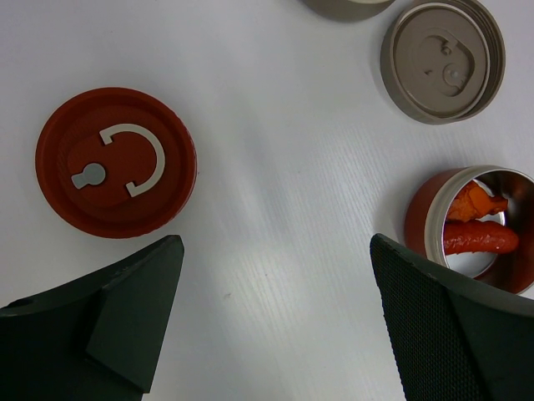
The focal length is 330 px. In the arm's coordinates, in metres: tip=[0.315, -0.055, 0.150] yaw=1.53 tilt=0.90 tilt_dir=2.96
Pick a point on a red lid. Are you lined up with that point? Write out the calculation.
Red lid: at (115, 156)
Spot straight below the gripper: (249, 225)
Gap right in the image ~ -0.103 m
Gap up in the image ~ 0.055 m
Image right, in the arm's axes = (cos(yaw), sin(yaw)) = (cos(1.53), sin(1.53)) = (0.041, 0.999)
Image up, in the arm's axes = (-sin(yaw), cos(yaw)) = (-0.999, 0.041)
Move = gap right * image right + gap up * image up = -0.103 * (0.041, 0.999) + 0.055 * (-0.999, 0.041) = (-0.059, -0.101) m
Goal = tip + move = (0.315, -0.055) + (-0.059, -0.101) = (0.256, -0.156) m
Length of the move = sqrt((-0.059)**2 + (-0.101)**2) = 0.117 m
Lined up (within 0.02 m)? 0.117 >= 0.02, so no
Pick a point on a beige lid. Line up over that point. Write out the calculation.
Beige lid: at (442, 62)
Spot straight below the gripper: (249, 225)
Gap right in the image ~ 0.182 m
Gap up in the image ~ 0.152 m
Image right, in the arm's axes = (cos(yaw), sin(yaw)) = (cos(1.53), sin(1.53)) = (0.041, 0.999)
Image up, in the arm's axes = (-sin(yaw), cos(yaw)) = (-0.999, 0.041)
Move = gap right * image right + gap up * image up = 0.182 * (0.041, 0.999) + 0.152 * (-0.999, 0.041) = (-0.144, 0.188) m
Goal = tip + move = (0.315, -0.055) + (-0.144, 0.188) = (0.171, 0.133) m
Length of the move = sqrt((-0.144)**2 + 0.188**2) = 0.237 m
Lined up already (within 0.02 m)? 0.237 >= 0.02, so no
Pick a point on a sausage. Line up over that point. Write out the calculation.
Sausage: at (476, 236)
Spot straight below the gripper: (249, 225)
Gap right in the image ~ 0.194 m
Gap up in the image ~ -0.009 m
Image right, in the arm's axes = (cos(yaw), sin(yaw)) = (cos(1.53), sin(1.53)) = (0.041, 0.999)
Image up, in the arm's axes = (-sin(yaw), cos(yaw)) = (-0.999, 0.041)
Move = gap right * image right + gap up * image up = 0.194 * (0.041, 0.999) + (-0.009) * (-0.999, 0.041) = (0.017, 0.193) m
Goal = tip + move = (0.315, -0.055) + (0.017, 0.193) = (0.332, 0.138) m
Length of the move = sqrt(0.017**2 + 0.193**2) = 0.194 m
Lined up already (within 0.02 m)? 0.194 >= 0.02, so no
